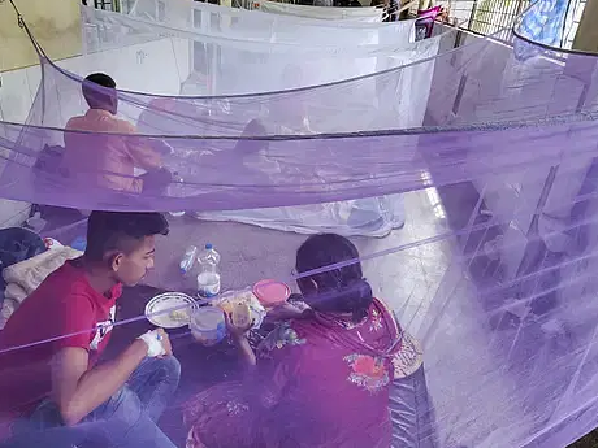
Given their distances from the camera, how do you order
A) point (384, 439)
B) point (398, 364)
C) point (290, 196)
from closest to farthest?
point (290, 196)
point (384, 439)
point (398, 364)

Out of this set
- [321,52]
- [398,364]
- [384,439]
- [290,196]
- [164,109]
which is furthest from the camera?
[321,52]

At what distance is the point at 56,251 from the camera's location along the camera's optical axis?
1.58m

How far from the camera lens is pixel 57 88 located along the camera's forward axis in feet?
6.53

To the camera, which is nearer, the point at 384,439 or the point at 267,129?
the point at 384,439

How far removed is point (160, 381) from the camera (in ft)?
3.89

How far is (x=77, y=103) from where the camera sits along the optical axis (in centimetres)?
195

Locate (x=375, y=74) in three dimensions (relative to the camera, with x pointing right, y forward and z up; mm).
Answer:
(358, 2416, 715)

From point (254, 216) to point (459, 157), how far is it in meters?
1.05

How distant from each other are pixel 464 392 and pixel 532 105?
1.39m

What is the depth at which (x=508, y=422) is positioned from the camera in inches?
40.8

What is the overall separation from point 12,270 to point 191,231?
604mm

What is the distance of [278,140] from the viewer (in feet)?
2.88

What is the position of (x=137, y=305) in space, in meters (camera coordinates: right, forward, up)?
(-0.47, 1.37, -0.24)

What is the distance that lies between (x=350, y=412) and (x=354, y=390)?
2.0 inches

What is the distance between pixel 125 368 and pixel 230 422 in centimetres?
33

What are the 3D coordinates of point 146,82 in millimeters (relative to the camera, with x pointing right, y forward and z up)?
(-932, 2941, 852)

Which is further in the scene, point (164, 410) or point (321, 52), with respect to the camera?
point (321, 52)

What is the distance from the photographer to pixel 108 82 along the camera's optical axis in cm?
190

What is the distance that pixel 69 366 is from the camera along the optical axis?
92cm

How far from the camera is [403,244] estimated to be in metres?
1.06

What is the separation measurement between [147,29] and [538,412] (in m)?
2.33

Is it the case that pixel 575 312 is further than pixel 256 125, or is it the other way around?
pixel 256 125
